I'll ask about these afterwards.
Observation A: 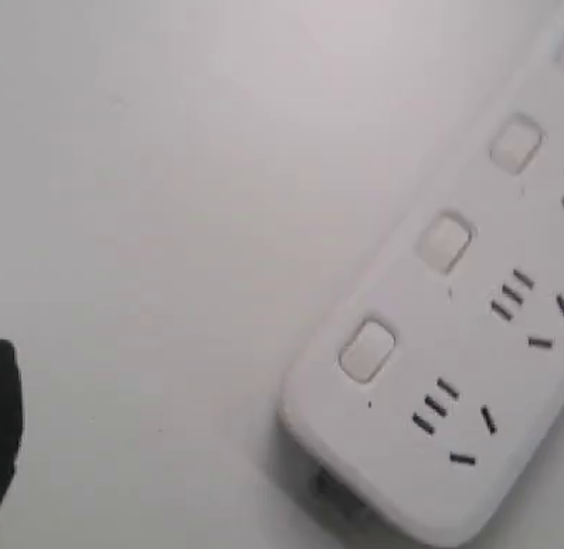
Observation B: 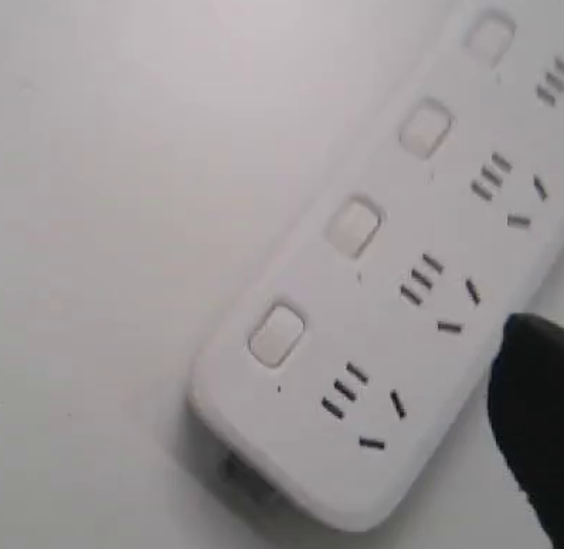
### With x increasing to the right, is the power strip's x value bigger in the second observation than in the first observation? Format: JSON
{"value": "no"}

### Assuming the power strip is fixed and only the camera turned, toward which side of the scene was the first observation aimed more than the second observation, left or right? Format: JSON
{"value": "left"}

